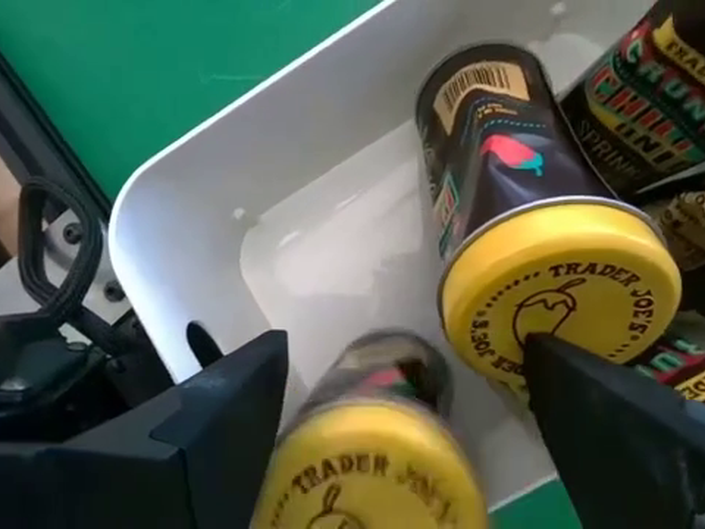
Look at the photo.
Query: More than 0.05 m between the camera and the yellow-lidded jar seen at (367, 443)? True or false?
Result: True
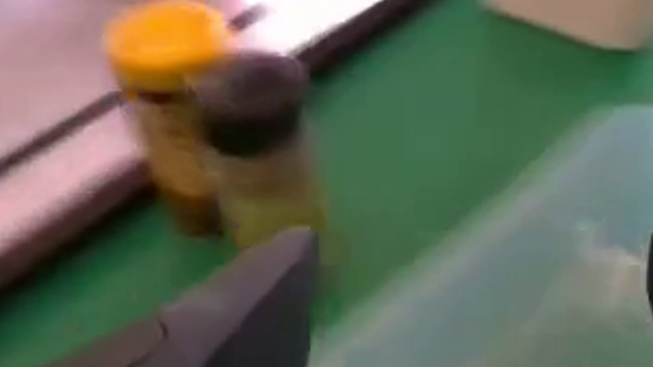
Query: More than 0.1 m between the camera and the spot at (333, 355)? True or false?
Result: True
